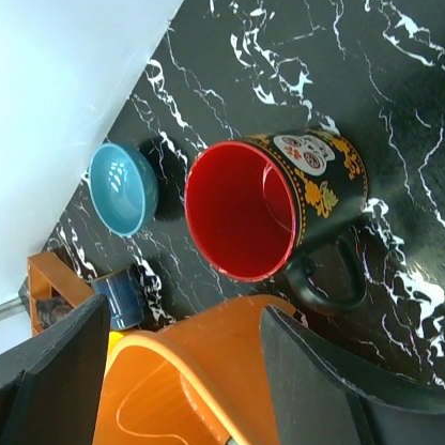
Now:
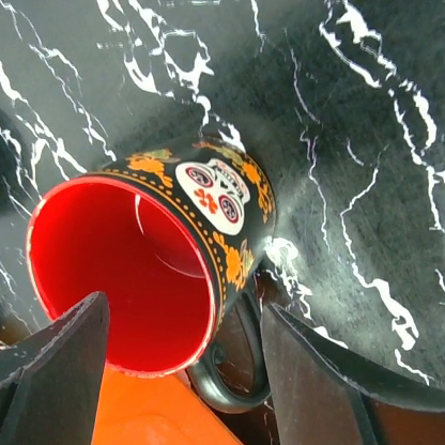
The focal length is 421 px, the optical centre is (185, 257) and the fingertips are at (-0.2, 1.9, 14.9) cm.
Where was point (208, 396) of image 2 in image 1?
[306, 300]
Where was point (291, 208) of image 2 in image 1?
[378, 172]
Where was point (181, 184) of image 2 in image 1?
[275, 143]
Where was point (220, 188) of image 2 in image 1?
[307, 148]
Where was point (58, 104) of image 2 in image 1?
[211, 125]
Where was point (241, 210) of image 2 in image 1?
[323, 163]
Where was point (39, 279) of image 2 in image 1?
[192, 225]
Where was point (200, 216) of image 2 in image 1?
[286, 159]
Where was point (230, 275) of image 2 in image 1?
[309, 198]
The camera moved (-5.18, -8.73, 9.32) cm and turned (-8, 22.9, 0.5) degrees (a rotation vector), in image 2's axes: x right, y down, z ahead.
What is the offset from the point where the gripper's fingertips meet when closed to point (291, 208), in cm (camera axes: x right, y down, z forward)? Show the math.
Same point in image 1: (378, 172)
Lens distortion: small
With the camera's turn undone = (378, 172) rotated by (8, -22.9, -0.5) degrees = (200, 118)
Disparity in x = 200 - 291 = -91 px
Pixels from centre = 200 - 185 = 15 px
Depth = (focal length * move right - pixels from centre * move ahead) / disparity = (421 * (-5.18) - 15 * 9.32) / (-91) = (-2180.78 - 139.8) / (-91) = -2320.58 / (-91) = 25.5 cm
Right of the camera = (x - centre x) * depth / focal length = (291 - 185) * 25.5 / 421 = 6.4 cm
Down from the camera = (y - centre y) * depth / focal length = (208 - 257) * 25.5 / 421 = -3.0 cm
From the fingertips = (right, down, depth) - fingertips = (6.4, -3.0, 25.5) - (-0.2, 1.9, 14.9) = (6.6, -4.9, 10.6) cm
Would the fingertips close on that exact spot? no
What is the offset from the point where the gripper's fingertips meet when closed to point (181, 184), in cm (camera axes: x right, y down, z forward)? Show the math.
Same point in image 1: (275, 143)
Lens distortion: small
With the camera's turn undone = (275, 143) rotated by (8, -22.9, -0.5) degrees = (103, 77)
Disparity in y = 77 - 184 = -107 px
Pixels from centre = 77 - 257 = -180 px
Depth = (focal length * move down - pixels from centre * move ahead) / disparity = (421 * (-8.73) - (-180) * 9.32) / (-107) = (-3675.33 - (-1677.6)) / (-107) = -1997.73 / (-107) = 18.7 cm
Right of the camera = (x - centre x) * depth / focal length = (181 - 185) * 18.7 / 421 = -0.2 cm
Down from the camera = (y - centre y) * depth / focal length = (184 - 257) * 18.7 / 421 = -3.2 cm
From the fingertips = (right, down, depth) - fingertips = (-0.2, -3.2, 18.7) - (-0.2, 1.9, 14.9) = (0.0, -5.1, 3.8) cm
Would the fingertips close on that exact spot? no
